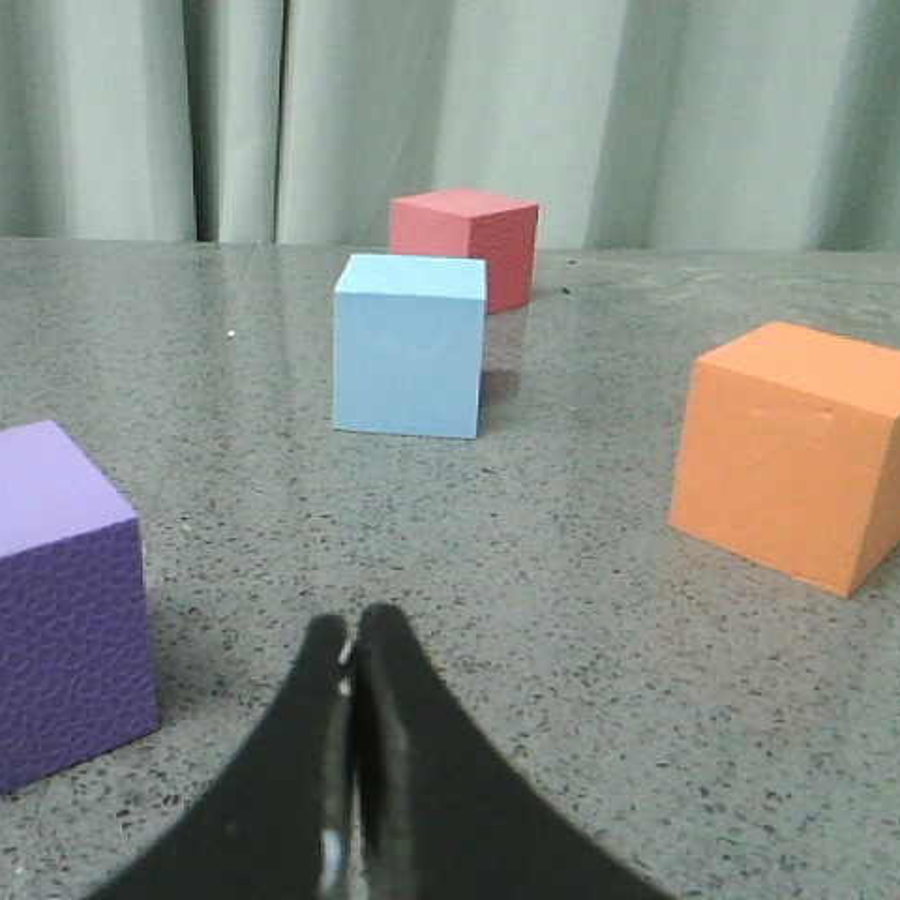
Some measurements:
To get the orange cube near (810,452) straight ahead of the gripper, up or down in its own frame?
The gripper should go down.
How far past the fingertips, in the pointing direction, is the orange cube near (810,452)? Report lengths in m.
Looks like 0.160 metres.
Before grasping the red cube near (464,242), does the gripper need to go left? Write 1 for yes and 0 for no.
0
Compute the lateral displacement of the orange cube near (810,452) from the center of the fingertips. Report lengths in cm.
About 13.3 centimetres right.
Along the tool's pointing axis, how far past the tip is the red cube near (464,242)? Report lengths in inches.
16.1 inches or so.
